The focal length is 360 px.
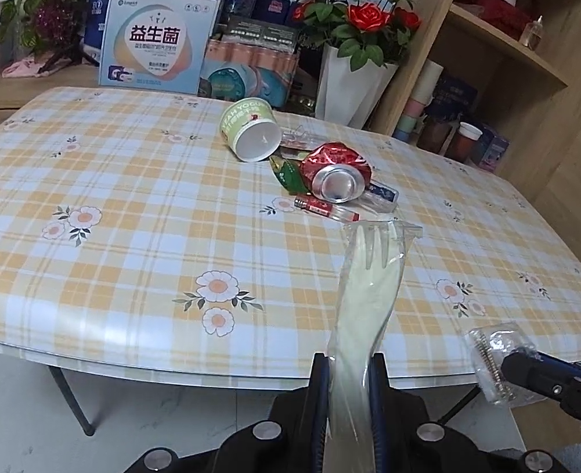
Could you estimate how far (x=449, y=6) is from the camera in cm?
59.0

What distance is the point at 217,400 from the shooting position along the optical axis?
717 mm

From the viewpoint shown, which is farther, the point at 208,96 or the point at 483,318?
the point at 208,96

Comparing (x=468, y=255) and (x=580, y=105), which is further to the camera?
(x=580, y=105)

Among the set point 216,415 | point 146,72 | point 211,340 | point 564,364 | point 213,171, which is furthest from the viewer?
point 146,72

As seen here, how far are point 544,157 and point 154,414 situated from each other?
1.183 m

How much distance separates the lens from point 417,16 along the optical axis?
656 millimetres

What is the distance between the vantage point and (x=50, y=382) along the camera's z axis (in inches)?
24.45

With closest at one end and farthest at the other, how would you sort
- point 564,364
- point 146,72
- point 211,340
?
point 564,364
point 211,340
point 146,72

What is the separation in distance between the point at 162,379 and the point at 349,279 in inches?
8.25

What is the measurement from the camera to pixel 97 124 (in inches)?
20.22

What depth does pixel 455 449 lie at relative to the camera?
0.195 ft

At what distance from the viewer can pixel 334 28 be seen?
0.672 m

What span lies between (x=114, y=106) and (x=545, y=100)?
1046 mm

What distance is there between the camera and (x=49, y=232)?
31.2 centimetres

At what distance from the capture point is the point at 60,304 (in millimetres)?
255

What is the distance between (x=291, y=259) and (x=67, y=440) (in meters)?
0.627

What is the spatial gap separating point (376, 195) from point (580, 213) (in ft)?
2.285

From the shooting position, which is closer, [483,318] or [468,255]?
[483,318]

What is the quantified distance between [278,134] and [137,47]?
508 mm

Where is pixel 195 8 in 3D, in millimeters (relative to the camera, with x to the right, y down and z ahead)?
(-231, -508, 663)

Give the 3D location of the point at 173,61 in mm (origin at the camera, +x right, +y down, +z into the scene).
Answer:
(-284, -409, 736)

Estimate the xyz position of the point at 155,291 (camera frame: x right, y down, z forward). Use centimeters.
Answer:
(-11.9, 4.5, 29.4)
